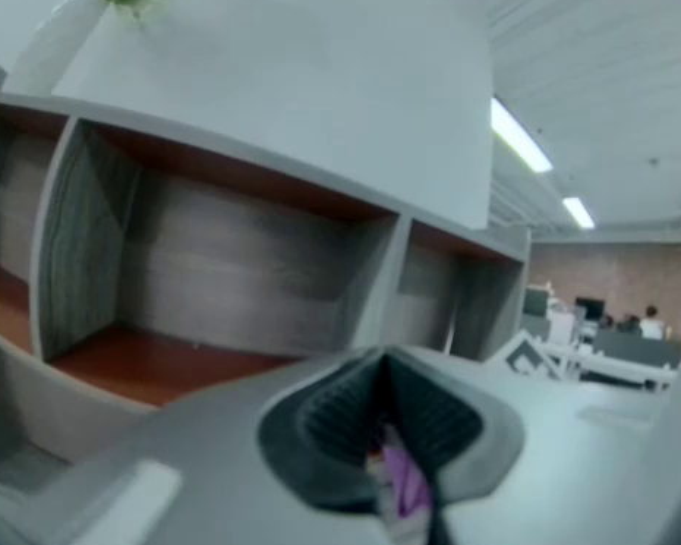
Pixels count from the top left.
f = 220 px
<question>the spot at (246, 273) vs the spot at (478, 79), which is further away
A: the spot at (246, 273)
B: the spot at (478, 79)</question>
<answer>B</answer>
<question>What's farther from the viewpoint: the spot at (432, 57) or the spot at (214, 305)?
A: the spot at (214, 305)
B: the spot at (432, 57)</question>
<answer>B</answer>
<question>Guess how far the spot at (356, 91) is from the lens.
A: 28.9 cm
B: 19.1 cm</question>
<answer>A</answer>
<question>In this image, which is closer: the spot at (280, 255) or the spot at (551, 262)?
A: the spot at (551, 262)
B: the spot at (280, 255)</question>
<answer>B</answer>
